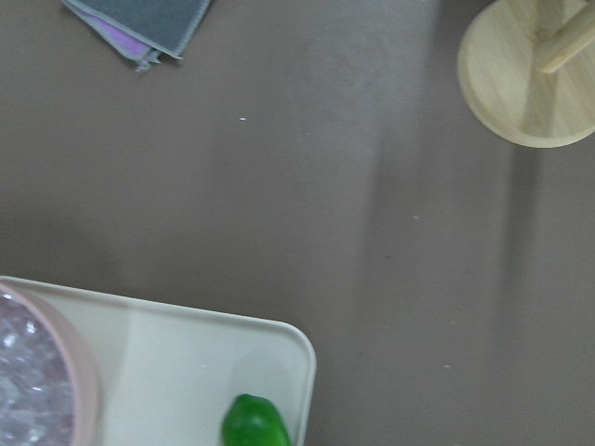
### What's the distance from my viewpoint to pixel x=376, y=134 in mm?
393

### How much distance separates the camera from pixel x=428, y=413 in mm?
362

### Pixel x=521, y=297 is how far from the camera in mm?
373

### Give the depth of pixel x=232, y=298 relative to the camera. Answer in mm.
377

